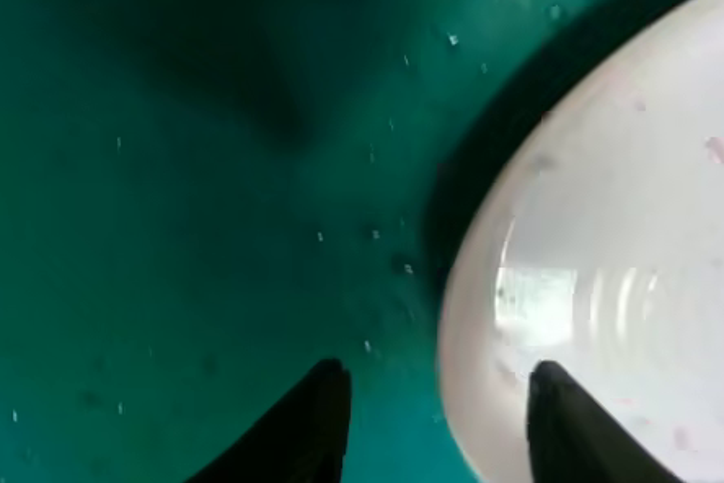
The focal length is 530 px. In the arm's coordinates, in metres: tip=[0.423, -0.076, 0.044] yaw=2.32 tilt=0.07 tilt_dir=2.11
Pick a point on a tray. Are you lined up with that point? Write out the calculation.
Tray: at (160, 147)
Where the gripper would land: (424, 246)
Offset right in the image ≈ -0.060 m
Offset up in the image ≈ 0.028 m
Image right, in the arm's axes = (cos(yaw), sin(yaw)) = (cos(2.32), sin(2.32)) = (-0.681, 0.732)
Image up, in the arm's axes = (-sin(yaw), cos(yaw)) = (-0.732, -0.681)
Move = offset right * image right + offset up * image up = -0.060 * (-0.681, 0.732) + 0.028 * (-0.732, -0.681) = (0.020, -0.063) m
Target = tip + move = (0.423, -0.076) + (0.020, -0.063) = (0.443, -0.139) m
Distance to move = sqrt(0.020^2 + (-0.063)^2) = 0.066 m
Lined up (within 0.02 m)? 0.066 >= 0.02, so no
